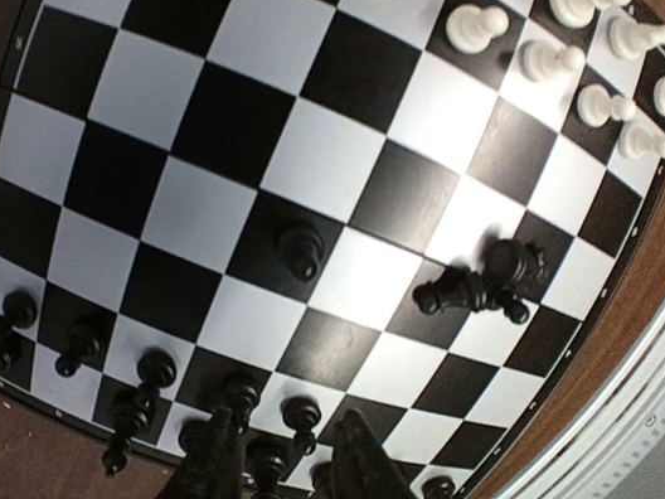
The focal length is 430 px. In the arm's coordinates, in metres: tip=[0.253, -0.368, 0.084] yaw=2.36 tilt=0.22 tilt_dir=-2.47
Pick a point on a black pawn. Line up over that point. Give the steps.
Black pawn: pixel (300, 411)
Where the gripper would land: (282, 322)
Gap right in the picture ≈ 0.008 m
Gap up in the picture ≈ -0.039 m
Picture right, in the arm's axes = (cos(yaw), sin(yaw)) = (cos(2.36), sin(2.36)) = (-0.710, 0.704)
Picture up, in the arm's axes = (-sin(yaw), cos(yaw)) = (-0.704, -0.710)
Move = gap right · picture right + gap up · picture up = 0.008 · (-0.710, 0.704) + (-0.039) · (-0.704, -0.710) = (0.022, 0.033) m
Target = tip + move = (0.253, -0.368) + (0.022, 0.033) = (0.275, -0.335) m
Length of the move = √(0.022² + 0.033²) = 0.040 m
Lined up to begin with (within 0.02 m)? 0.040 ≥ 0.02, so no
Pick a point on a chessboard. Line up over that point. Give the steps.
Chessboard: pixel (202, 92)
Where the gripper would land: (282, 322)
Gap right in the picture ≈ -0.026 m
Gap up in the picture ≈ 0.080 m
Picture right, in the arm's axes = (cos(yaw), sin(yaw)) = (cos(2.36), sin(2.36)) = (-0.710, 0.704)
Picture up, in the arm's axes = (-sin(yaw), cos(yaw)) = (-0.704, -0.710)
Move = gap right · picture right + gap up · picture up = -0.026 · (-0.710, 0.704) + 0.080 · (-0.704, -0.710) = (-0.038, -0.075) m
Target = tip + move = (0.253, -0.368) + (-0.038, -0.075) = (0.215, -0.443) m
Length of the move = √((-0.038)² + (-0.075)²) = 0.084 m
Lined up to begin with (within 0.02 m)? 0.084 ≥ 0.02, so no
